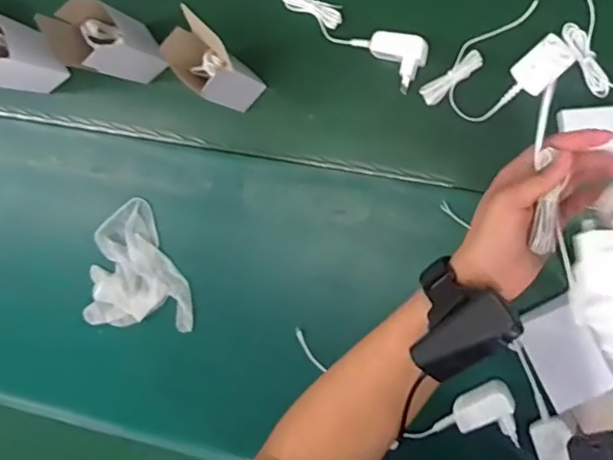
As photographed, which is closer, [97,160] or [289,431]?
[289,431]

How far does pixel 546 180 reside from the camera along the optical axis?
366mm

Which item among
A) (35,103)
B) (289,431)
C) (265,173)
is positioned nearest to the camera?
(289,431)

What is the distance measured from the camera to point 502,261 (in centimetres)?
37.7

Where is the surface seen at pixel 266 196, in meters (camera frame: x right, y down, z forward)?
(-0.046, -0.043, 0.705)

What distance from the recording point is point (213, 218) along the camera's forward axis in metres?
0.73

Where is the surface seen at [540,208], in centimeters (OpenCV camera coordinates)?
(16.5, -1.5, 38.2)

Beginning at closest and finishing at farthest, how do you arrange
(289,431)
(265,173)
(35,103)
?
(289,431)
(265,173)
(35,103)

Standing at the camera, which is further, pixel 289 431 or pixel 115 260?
pixel 115 260

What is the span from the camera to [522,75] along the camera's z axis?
1.823 feet

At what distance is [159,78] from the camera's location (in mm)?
717

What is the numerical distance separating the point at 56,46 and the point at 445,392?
55.1 cm

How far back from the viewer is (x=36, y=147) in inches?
31.27

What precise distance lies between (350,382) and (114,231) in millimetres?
420

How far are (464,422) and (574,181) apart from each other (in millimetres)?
294

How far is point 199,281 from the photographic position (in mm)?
784

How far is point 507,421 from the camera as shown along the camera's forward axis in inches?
22.58

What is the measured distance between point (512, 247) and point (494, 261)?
15 millimetres

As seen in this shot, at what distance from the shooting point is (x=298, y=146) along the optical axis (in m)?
0.74

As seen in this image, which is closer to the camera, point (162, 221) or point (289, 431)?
point (289, 431)

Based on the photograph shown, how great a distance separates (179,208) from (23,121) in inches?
9.74

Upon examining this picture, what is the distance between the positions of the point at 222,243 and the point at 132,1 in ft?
1.67

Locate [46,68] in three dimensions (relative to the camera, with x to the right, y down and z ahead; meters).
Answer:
(-0.319, -0.204, 0.737)
